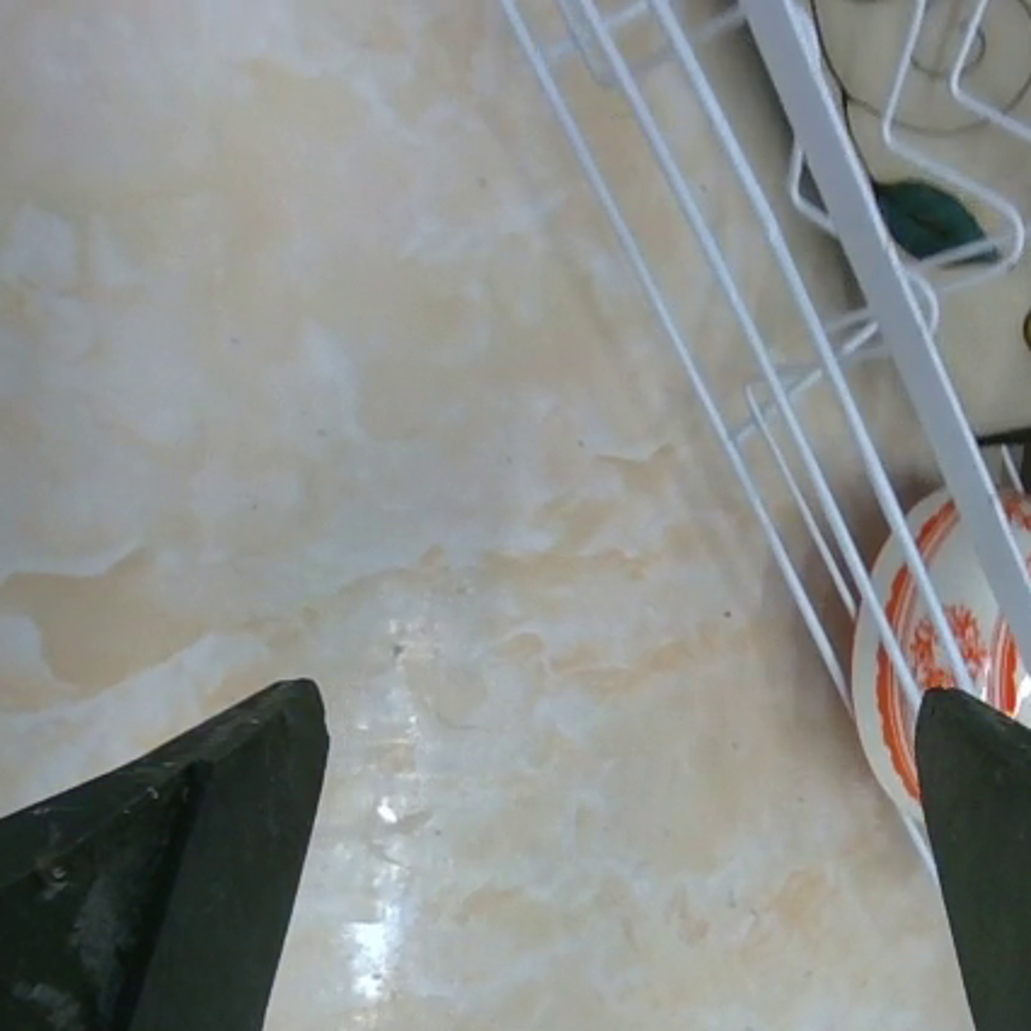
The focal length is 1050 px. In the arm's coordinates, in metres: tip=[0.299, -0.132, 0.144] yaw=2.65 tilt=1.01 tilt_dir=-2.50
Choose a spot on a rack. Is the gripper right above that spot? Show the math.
Rack: at (707, 364)
Spot straight below the gripper: (319, 659)
Offset right in the picture ≈ 0.118 m
Offset up in the picture ≈ 0.085 m
Picture right, in the arm's axes = (cos(yaw), sin(yaw)) = (cos(2.65), sin(2.65)) = (-0.882, 0.472)
Picture up, in the arm's axes = (-sin(yaw), cos(yaw)) = (-0.472, -0.882)
Move = offset right × picture right + offset up × picture up = 0.118 × (-0.882, 0.472) + 0.085 × (-0.472, -0.882) = (-0.144, -0.019) m
Goal = tip + move = (0.299, -0.132) + (-0.144, -0.019) = (0.155, -0.151) m
Length of the move = √((-0.144)² + (-0.019)²) = 0.145 m
Lined up (within 0.02 m)? 0.145 ≥ 0.02, so no
